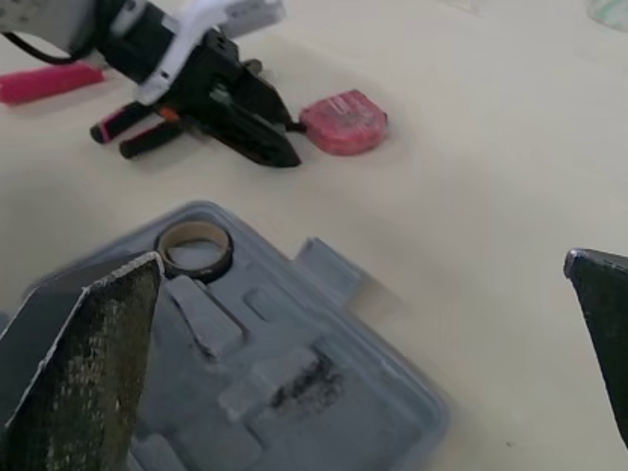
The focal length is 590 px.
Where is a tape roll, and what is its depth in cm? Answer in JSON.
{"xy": [190, 231], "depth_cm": 34.4}
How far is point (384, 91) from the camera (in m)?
0.503
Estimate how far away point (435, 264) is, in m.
0.349
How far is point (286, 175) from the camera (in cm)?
41.5
